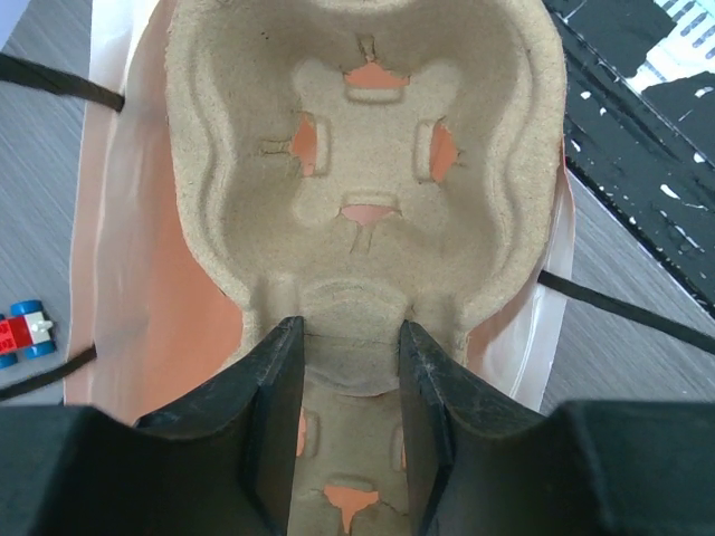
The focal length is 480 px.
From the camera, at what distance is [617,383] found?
1.173 feet

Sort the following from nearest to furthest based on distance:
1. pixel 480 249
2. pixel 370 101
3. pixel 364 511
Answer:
pixel 480 249 < pixel 370 101 < pixel 364 511

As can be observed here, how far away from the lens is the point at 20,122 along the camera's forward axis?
20.11 inches

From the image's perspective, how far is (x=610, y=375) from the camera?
0.358 metres

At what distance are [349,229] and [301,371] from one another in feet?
0.173

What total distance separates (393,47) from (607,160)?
0.262m

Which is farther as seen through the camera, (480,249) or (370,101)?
(370,101)

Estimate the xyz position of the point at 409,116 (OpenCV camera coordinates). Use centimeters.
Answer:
(1.7, -5.0, 16.0)

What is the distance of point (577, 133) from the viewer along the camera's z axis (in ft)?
1.139

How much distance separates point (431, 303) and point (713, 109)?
0.300m

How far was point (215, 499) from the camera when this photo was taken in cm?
5.8

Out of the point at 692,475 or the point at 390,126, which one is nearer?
the point at 692,475

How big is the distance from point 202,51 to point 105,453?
0.116 metres

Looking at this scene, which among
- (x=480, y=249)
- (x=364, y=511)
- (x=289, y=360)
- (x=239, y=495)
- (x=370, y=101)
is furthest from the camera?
(x=364, y=511)

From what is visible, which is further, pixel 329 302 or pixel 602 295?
pixel 602 295

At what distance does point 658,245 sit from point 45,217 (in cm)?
57.8

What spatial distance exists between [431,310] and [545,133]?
5.7cm

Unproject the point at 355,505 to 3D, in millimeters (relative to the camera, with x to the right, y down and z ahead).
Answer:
(-1, 93, 187)

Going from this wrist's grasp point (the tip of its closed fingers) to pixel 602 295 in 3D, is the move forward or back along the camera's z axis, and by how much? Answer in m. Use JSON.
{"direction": "forward", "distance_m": 0.205}

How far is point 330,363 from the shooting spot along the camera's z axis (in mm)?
147

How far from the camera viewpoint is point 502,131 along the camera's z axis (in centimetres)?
12.4

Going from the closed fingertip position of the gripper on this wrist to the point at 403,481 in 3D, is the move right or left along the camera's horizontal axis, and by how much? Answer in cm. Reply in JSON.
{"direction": "right", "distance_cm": 2.0}

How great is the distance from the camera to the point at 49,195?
20.05 inches

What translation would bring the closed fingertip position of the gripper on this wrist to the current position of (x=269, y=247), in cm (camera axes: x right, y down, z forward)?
(-2.5, -2.5, 0.4)

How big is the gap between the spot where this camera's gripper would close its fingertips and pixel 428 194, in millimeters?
53

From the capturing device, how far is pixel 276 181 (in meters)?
0.156

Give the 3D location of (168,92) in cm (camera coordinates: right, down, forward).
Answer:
(-5.0, -4.7, 12.8)
